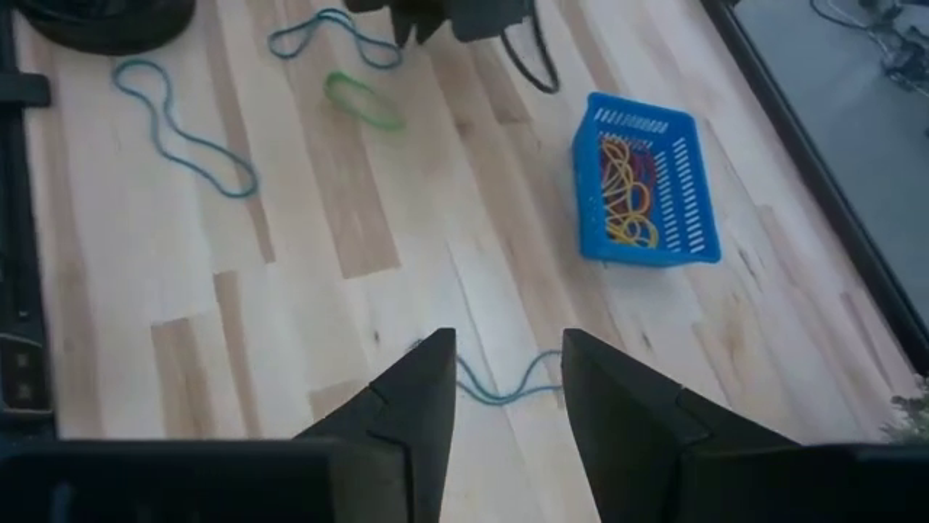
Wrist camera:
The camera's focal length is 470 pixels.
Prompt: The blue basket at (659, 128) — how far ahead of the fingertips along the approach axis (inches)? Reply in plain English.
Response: The approach depth from the fingertips to the blue basket at (659, 128) is about 14.9 in.

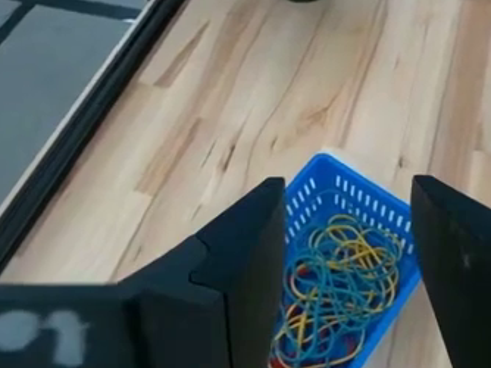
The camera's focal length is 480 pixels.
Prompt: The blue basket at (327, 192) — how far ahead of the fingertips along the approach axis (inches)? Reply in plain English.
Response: The approach depth from the fingertips to the blue basket at (327, 192) is about 9.6 in.

